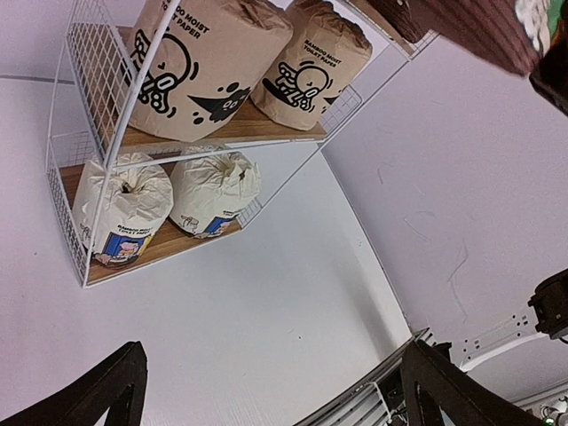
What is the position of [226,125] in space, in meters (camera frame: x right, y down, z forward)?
(-0.046, -0.077, 0.276)

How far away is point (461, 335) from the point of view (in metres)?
0.636

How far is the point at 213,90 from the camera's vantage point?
0.187 metres

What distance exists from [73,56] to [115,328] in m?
0.321

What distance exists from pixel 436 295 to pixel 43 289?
2.719 ft

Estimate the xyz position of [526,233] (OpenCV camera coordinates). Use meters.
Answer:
(0.584, 0.061, 0.534)

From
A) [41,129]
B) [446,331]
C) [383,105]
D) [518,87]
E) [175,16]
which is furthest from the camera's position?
[383,105]

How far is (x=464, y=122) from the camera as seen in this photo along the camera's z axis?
642 mm

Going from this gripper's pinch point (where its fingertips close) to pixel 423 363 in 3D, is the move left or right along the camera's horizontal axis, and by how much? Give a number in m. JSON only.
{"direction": "right", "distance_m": 0.046}

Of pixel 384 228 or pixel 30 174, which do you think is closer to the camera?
pixel 30 174

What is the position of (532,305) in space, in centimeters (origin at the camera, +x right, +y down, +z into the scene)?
(41.7, 15.9, 35.0)

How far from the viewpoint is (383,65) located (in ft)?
2.626

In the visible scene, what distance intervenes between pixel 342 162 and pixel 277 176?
0.932 feet

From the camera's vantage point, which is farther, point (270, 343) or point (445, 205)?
point (445, 205)

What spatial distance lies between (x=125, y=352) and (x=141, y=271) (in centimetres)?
35.1

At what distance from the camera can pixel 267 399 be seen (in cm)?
39.5

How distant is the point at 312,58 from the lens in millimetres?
265

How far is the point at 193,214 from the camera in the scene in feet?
1.391

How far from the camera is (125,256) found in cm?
34.1

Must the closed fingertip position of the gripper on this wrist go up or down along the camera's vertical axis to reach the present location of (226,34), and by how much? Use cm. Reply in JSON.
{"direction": "up", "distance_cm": 15.3}

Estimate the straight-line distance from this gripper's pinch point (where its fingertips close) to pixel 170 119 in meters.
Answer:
0.172

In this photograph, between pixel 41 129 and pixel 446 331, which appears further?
pixel 446 331

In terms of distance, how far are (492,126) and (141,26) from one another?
2.474 ft

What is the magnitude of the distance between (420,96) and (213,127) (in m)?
0.704

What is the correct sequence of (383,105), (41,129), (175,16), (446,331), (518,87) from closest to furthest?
(175,16)
(41,129)
(518,87)
(446,331)
(383,105)

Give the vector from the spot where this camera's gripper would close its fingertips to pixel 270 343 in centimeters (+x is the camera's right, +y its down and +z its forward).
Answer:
(-0.8, 16.7, 36.5)

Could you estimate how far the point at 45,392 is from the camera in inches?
9.07
